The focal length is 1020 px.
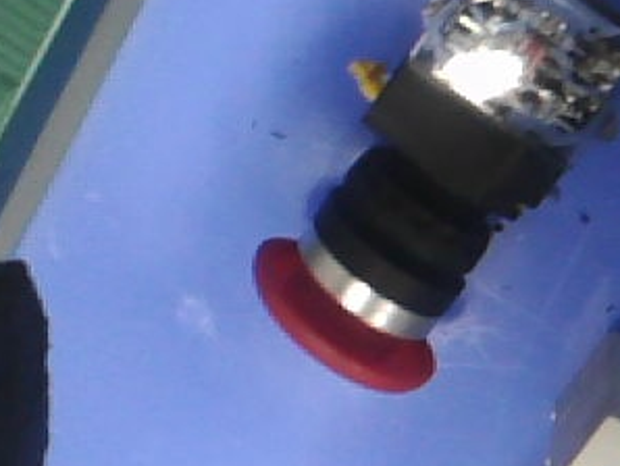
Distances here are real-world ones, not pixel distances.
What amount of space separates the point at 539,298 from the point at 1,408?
0.120 meters

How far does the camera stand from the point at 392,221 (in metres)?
0.171

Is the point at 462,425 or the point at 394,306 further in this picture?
the point at 462,425

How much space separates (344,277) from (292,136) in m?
0.041

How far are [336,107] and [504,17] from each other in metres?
0.049

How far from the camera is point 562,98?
16.0 centimetres

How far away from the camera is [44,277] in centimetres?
22.8

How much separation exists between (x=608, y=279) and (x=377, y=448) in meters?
0.059

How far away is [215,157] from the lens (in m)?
0.210

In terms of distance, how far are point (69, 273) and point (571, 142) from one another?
0.116 meters

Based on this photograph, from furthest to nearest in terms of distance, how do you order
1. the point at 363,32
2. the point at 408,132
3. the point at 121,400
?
the point at 121,400 > the point at 363,32 > the point at 408,132

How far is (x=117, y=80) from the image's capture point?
0.211m

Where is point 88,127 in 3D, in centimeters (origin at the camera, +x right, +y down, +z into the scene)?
(-4.6, -2.2, 21.5)

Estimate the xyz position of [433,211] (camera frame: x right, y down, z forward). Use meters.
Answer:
(0.021, -0.004, 0.170)

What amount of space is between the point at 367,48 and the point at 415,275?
4.9 centimetres

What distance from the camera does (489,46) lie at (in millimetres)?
160

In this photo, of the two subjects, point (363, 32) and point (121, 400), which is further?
point (121, 400)

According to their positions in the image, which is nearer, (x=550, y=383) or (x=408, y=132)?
(x=408, y=132)

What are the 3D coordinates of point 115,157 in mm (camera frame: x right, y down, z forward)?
(-41, -16, 216)

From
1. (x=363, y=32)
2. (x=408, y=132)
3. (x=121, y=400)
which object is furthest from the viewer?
(x=121, y=400)

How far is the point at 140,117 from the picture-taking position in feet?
0.694

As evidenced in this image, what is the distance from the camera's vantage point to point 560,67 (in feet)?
0.520

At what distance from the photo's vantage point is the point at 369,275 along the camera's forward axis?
0.173 metres
